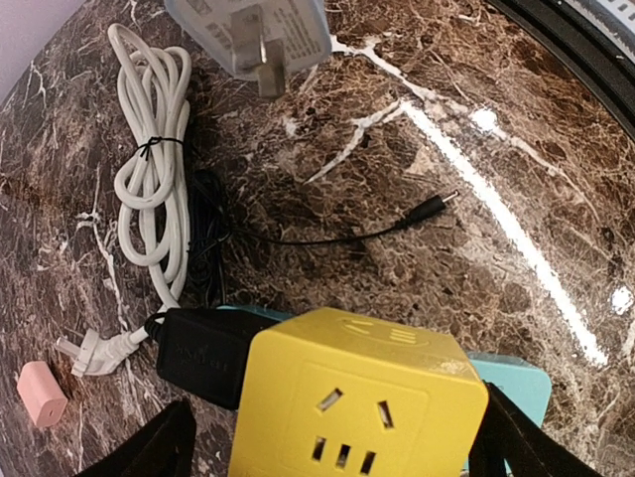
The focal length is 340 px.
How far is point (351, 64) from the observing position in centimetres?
19.3

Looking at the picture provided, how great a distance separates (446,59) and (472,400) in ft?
0.623

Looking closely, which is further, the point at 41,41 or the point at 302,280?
the point at 41,41

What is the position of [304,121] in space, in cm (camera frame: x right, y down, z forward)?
(-0.3, -7.0, 19.5)

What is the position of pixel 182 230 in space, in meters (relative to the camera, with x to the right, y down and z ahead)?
(-0.074, -0.006, 0.188)

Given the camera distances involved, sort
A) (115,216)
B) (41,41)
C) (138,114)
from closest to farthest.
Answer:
(138,114) < (115,216) < (41,41)

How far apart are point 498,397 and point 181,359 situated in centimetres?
9.8

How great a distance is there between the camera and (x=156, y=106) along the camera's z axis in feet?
0.746

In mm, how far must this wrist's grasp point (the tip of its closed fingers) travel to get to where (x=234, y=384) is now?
27

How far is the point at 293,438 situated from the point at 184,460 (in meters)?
0.038

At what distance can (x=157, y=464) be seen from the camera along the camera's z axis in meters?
0.067

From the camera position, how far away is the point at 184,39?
0.244m

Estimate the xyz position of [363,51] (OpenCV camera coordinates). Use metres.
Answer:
(0.035, -0.120, 0.193)

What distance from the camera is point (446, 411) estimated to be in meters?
0.067

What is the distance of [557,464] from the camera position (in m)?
0.047

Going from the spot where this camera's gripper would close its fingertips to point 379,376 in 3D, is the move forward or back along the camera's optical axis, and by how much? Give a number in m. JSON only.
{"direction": "back", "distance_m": 0.020}

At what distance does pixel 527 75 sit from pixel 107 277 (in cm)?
31.2

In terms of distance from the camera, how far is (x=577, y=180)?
144 mm

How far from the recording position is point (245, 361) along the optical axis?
0.312ft

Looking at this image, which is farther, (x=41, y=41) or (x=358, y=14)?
(x=41, y=41)

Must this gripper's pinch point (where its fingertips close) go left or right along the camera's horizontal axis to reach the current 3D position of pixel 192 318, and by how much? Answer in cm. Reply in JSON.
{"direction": "left", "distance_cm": 4.0}

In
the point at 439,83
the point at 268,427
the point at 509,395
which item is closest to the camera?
the point at 268,427

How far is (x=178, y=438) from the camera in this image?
0.266 feet

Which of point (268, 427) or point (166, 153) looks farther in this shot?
point (166, 153)

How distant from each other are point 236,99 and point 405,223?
0.138 meters

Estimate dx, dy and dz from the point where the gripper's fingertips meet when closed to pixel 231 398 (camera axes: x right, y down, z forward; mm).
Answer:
(-26, -6, 1)

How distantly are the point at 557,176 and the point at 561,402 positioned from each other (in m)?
0.119
